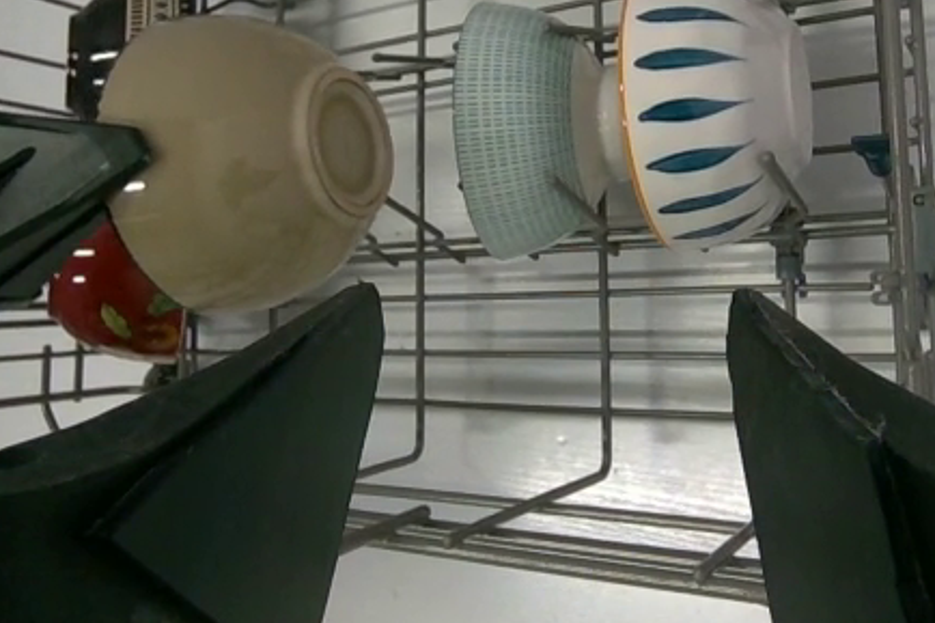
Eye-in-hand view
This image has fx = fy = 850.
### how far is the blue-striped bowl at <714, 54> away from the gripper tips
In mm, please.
The blue-striped bowl at <714, 54> is 152mm away.

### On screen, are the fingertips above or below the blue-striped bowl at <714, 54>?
In the picture, the fingertips are below the blue-striped bowl at <714, 54>.

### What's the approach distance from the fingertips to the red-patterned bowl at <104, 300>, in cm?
About 15.6cm, forward only.

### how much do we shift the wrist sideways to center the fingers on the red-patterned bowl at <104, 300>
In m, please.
Best guess: 0.243m left.

